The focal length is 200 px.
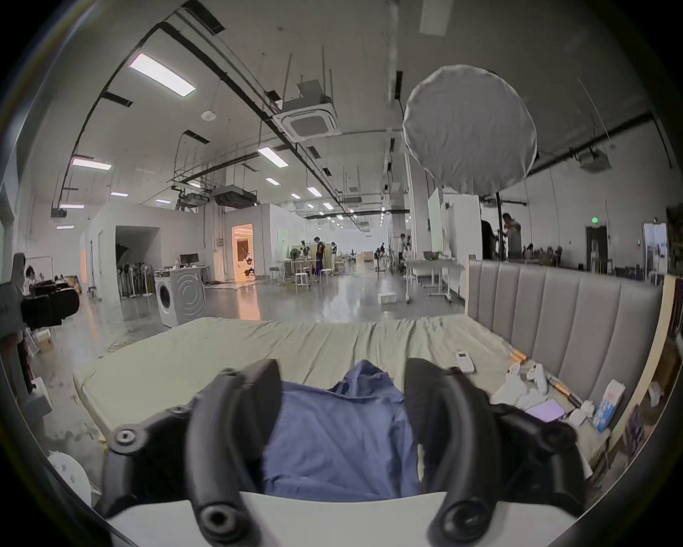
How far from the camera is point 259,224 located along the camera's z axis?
293.02 inches

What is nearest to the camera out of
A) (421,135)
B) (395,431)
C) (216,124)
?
(395,431)

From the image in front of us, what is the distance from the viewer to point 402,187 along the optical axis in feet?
24.350

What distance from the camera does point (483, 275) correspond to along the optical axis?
3.047ft

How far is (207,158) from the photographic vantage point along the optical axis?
20.010ft

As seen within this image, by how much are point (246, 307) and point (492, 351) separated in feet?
13.290

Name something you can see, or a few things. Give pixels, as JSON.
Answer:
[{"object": "headboard", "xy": [558, 318]}]

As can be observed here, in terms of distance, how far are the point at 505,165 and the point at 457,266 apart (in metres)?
2.697

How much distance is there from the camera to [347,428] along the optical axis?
16.25 inches

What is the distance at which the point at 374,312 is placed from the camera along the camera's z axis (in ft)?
10.120

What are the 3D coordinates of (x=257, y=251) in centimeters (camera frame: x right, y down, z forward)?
(-329.1, -86.7, 754.9)

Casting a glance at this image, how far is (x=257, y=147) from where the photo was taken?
19.488ft

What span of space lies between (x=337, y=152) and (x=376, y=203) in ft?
8.811

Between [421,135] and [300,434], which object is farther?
[421,135]

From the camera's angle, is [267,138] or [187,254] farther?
[187,254]

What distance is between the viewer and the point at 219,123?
14.603 feet

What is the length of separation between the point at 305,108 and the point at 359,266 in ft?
19.244

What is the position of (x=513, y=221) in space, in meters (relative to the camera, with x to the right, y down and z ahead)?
(3.624, -1.110, 3.216)
